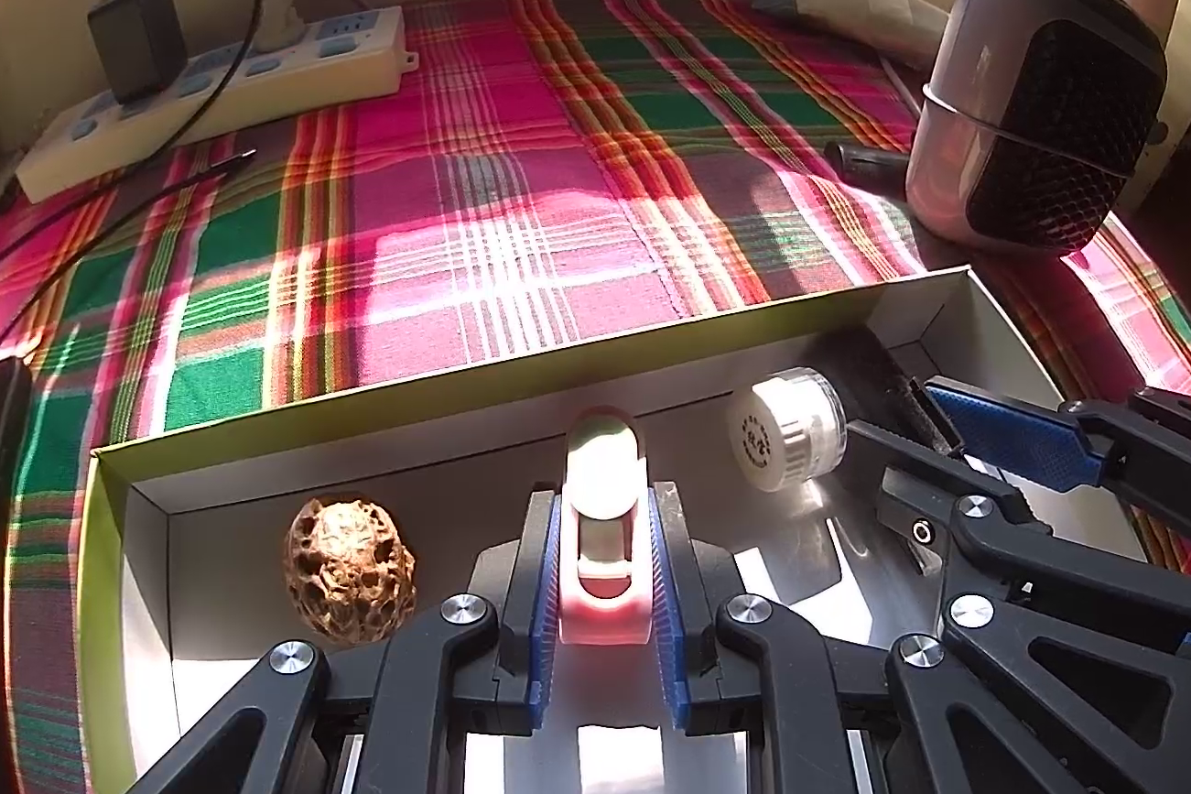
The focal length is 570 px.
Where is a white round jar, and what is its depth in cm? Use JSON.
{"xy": [788, 429], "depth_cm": 11.7}
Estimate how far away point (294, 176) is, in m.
0.20
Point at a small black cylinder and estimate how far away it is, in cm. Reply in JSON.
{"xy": [864, 163], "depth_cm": 22.4}
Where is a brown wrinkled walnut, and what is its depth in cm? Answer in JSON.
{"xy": [349, 573], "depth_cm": 9.2}
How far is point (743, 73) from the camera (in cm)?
28.5
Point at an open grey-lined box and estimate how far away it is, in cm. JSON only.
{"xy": [457, 376], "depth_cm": 11.3}
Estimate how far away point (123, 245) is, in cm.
17.6
